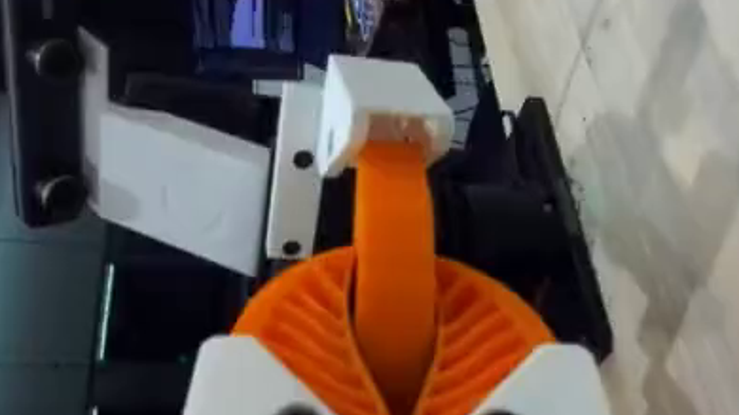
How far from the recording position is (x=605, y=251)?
0.389m

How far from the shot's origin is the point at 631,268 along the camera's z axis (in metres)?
0.360

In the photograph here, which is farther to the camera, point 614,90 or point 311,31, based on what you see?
point 311,31

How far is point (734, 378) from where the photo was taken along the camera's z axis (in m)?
0.279

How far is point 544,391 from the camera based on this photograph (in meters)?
0.134

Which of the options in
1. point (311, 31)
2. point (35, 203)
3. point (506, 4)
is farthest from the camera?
point (311, 31)

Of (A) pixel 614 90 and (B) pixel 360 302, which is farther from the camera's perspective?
(A) pixel 614 90

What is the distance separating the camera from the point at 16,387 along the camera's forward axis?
127.12 inches

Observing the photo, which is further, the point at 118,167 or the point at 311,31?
the point at 311,31

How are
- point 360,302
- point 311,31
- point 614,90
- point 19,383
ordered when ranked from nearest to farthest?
point 360,302, point 614,90, point 311,31, point 19,383

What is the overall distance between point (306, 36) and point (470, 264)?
1.450 meters

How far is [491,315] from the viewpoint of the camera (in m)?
0.161

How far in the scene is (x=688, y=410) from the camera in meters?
0.307

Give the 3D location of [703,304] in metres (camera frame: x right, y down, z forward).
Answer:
(0.147, 0.043, 0.301)

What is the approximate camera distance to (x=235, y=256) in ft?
1.030

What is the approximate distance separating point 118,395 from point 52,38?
3425 mm

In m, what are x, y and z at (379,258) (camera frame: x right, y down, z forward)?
(0.002, 0.012, 0.164)

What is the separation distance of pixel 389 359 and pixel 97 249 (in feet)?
11.889

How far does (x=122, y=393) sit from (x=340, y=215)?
136.09 inches

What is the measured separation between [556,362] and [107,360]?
361.9 centimetres

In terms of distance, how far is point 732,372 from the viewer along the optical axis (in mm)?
279

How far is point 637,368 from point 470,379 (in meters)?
0.243

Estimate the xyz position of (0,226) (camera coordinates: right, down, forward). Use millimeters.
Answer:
(-1792, 95, 3401)
